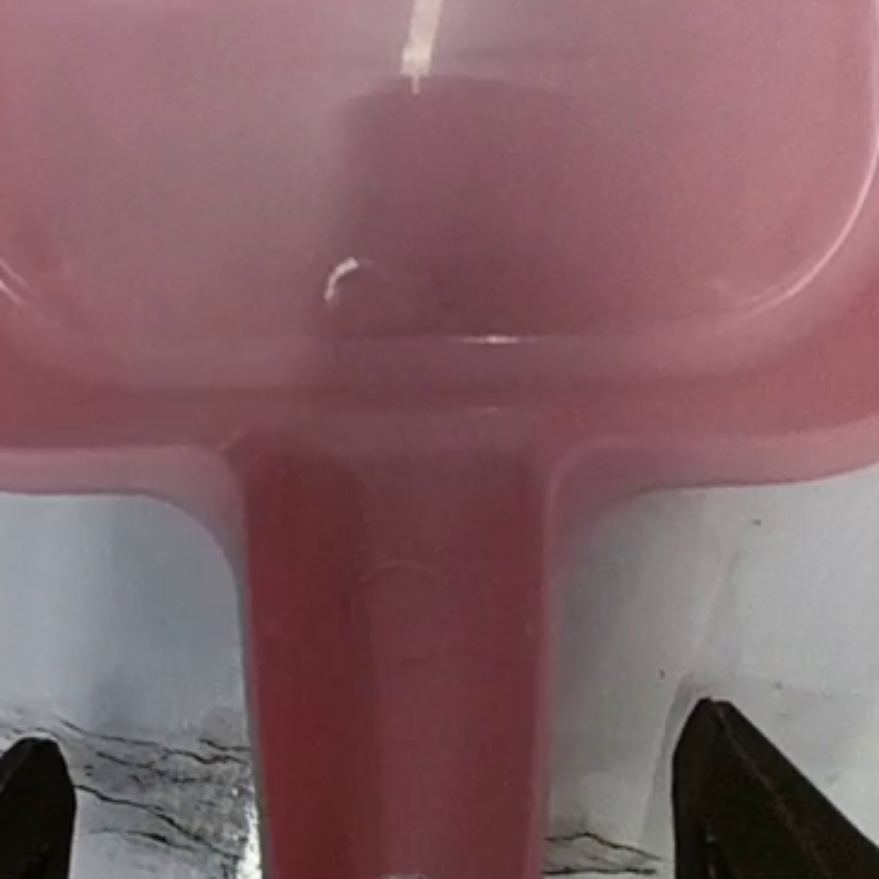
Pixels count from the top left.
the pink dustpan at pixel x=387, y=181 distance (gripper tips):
7.3 cm.
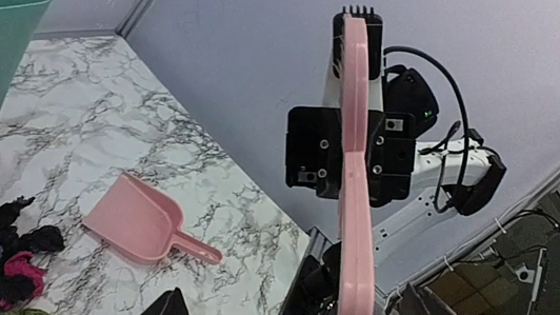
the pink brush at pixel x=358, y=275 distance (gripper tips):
2.1 cm.
